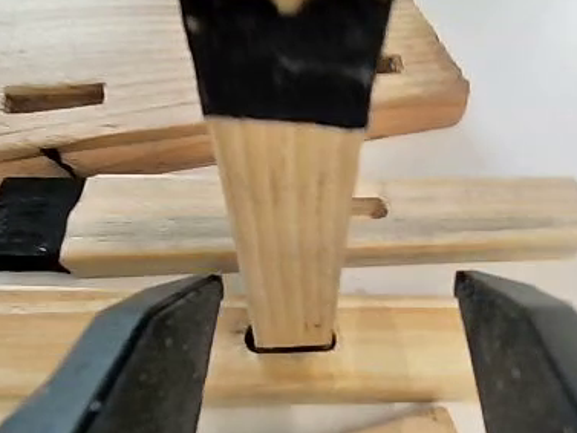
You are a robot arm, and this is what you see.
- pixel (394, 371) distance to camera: 14.1 cm
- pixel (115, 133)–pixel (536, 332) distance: 16.8 cm
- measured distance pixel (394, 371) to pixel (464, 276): 5.9 cm
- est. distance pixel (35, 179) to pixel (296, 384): 12.3 cm
